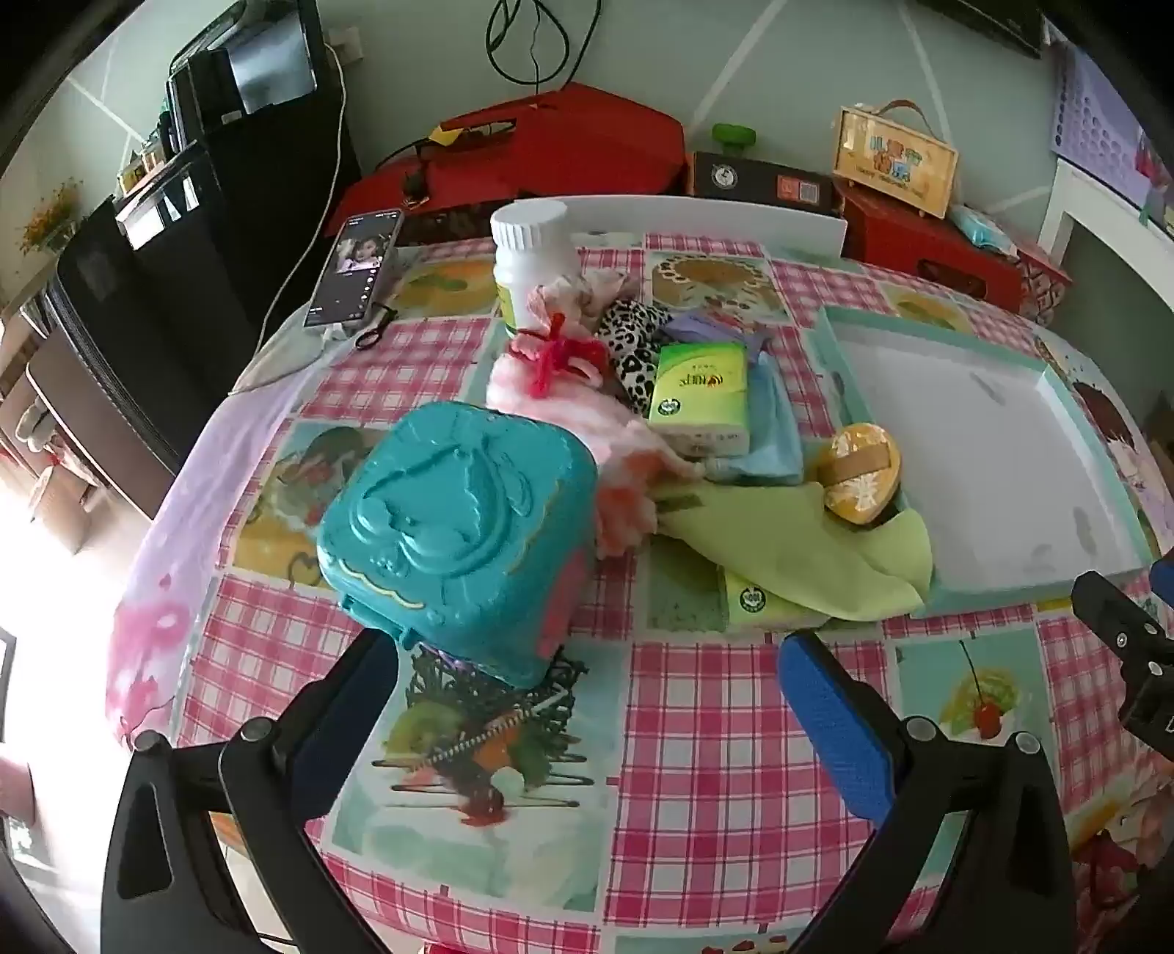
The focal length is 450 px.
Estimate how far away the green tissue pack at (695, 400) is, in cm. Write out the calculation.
Actual span ≈ 4.5 cm
Endpoints: (651, 402), (747, 398)
Span in pixels = √((747 - 651)² + (402 - 398)²) = 96 px
Distance = focal length × actual span / span in pixels = 450 × 4.5 / 96 = 21.1 cm
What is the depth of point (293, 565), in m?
0.213
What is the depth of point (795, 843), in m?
0.124
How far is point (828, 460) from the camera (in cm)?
20.9
